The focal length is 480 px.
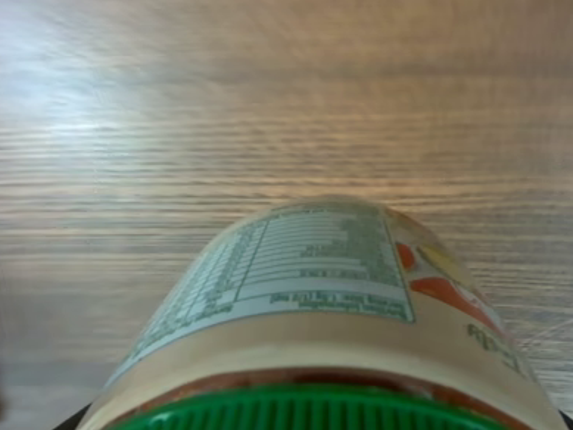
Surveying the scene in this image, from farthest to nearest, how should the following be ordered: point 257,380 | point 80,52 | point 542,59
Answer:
1. point 80,52
2. point 542,59
3. point 257,380

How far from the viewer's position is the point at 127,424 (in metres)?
0.06

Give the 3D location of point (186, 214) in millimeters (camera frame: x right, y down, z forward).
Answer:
(-41, 0, 203)

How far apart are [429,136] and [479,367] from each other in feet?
0.42

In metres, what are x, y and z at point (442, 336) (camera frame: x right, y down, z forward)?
(0.024, 0.019, 0.072)

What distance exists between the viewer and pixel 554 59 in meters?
0.17

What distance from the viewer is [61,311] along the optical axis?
0.22 m

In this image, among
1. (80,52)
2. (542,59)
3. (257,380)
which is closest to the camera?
(257,380)

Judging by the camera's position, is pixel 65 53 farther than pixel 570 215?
Yes

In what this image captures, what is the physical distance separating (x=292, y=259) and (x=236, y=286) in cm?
1.2

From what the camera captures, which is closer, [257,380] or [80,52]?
[257,380]

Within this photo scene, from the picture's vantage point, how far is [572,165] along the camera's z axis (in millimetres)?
173

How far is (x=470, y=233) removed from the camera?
184 millimetres

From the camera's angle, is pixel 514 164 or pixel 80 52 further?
pixel 80 52

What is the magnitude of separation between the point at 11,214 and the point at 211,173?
0.304ft

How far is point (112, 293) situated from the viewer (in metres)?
0.21

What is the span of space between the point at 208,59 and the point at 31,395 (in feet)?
0.57

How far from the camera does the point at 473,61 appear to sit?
17.4cm

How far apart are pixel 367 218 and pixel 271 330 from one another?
0.05m

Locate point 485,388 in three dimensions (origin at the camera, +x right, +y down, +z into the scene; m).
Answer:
(0.028, 0.025, 0.065)

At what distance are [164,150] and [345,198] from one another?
0.251 feet

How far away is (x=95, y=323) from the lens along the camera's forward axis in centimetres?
21.8

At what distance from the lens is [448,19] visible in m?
0.17
